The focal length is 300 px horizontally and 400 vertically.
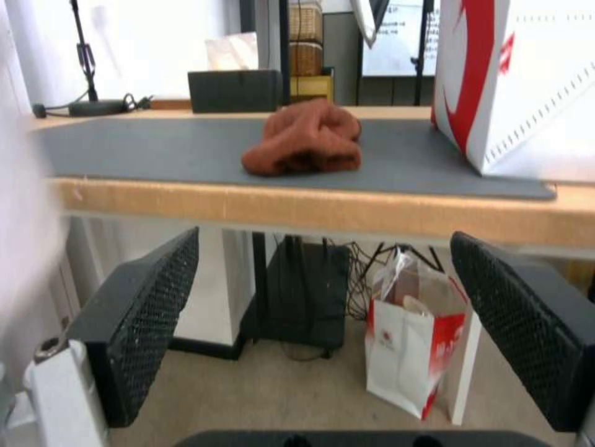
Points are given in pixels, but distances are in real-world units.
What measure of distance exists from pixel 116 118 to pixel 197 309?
653 millimetres

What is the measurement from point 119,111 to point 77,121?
0.158 m

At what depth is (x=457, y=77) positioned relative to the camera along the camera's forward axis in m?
0.333

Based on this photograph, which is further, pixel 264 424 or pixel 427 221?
pixel 264 424

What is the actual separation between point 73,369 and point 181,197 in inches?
9.09

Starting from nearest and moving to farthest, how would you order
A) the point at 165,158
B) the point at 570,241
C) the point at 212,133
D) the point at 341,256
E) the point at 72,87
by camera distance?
1. the point at 570,241
2. the point at 165,158
3. the point at 212,133
4. the point at 72,87
5. the point at 341,256

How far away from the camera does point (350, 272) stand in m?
1.625

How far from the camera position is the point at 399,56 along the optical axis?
7.181 feet

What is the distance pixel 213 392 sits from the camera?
115.4 cm

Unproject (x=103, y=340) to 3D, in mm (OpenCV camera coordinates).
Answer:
(-44, 19, 67)

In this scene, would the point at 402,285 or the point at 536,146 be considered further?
the point at 402,285

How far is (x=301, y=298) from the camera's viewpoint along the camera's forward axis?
4.622 feet

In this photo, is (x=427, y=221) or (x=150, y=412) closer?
(x=427, y=221)

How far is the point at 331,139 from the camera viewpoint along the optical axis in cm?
28.2

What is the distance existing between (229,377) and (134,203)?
1.031m

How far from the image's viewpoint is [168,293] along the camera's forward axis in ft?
0.311

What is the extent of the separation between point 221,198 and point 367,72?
2.284 meters

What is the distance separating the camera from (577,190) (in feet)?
0.813

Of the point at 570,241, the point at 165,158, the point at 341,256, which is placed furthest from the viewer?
the point at 341,256

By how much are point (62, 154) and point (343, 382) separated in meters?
1.047

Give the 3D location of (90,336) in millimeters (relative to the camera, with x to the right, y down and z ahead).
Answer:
(-48, 18, 69)

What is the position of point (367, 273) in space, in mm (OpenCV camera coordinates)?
(374, 184, 1641)

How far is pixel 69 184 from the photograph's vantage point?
30.7 centimetres
